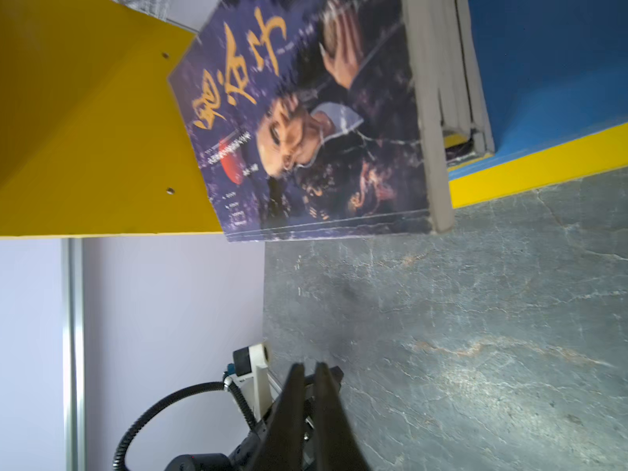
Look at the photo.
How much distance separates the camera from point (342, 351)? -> about 0.455 metres
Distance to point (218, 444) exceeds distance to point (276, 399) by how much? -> about 0.174 metres
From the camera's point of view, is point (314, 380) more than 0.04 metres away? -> yes
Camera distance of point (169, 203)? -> about 0.234 metres
